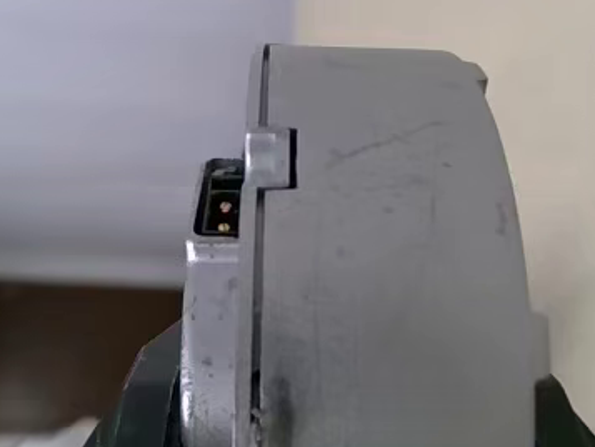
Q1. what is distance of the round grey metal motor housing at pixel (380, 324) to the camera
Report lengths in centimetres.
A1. 6.2 cm

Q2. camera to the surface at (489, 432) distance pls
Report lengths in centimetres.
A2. 6.2 cm

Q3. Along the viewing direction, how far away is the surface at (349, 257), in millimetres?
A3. 64 mm

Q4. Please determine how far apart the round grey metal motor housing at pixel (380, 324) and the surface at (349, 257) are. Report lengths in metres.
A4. 0.007 m

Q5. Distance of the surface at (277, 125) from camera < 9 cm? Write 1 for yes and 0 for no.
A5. 1

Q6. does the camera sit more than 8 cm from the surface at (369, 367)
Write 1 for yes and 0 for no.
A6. 0

